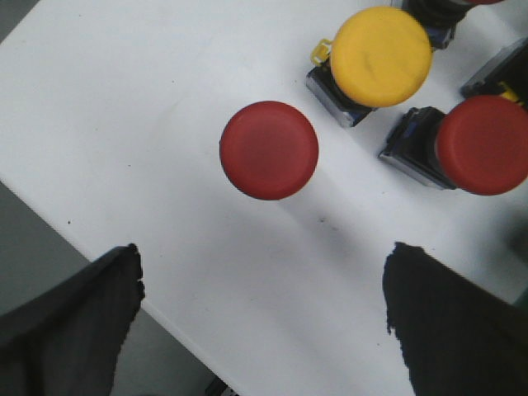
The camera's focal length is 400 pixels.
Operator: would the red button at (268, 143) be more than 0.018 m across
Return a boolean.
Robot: True
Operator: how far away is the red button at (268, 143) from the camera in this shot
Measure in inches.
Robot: About 6.0 in.
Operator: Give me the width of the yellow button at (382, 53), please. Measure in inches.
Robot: About 1.5 in.
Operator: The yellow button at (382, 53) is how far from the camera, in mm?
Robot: About 153 mm.
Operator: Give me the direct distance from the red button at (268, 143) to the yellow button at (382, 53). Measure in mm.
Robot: About 55 mm.
